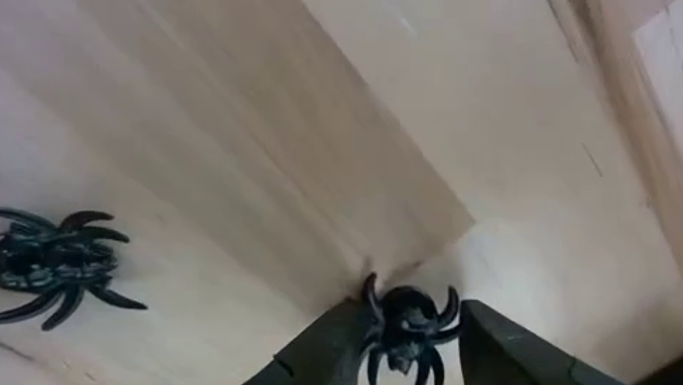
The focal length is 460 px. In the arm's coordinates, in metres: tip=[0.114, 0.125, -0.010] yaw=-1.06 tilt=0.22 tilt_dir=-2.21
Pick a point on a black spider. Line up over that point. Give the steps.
Black spider: pixel (406, 331)
Going straight down, the gripper lands at: (419, 326)
Gap right in the picture ~ -0.004 m
Gap up in the picture ~ 0.001 m
Picture right, in the arm's axes = (cos(yaw), sin(yaw)) = (cos(-1.06), sin(-1.06)) = (0.489, -0.872)
Picture up, in the arm's axes = (-sin(yaw), cos(yaw)) = (0.872, 0.489)
Move = gap right * picture right + gap up * picture up = -0.004 * (0.489, -0.872) + 0.001 * (0.872, 0.489) = (-0.001, 0.004) m
Goal = tip + move = (0.114, 0.125) + (-0.001, 0.004) = (0.113, 0.129) m
Length of the move = sqrt((-0.001)**2 + 0.004**2) = 0.004 m
Lined up already (within 0.02 m)? 0.004 < 0.02, so yes
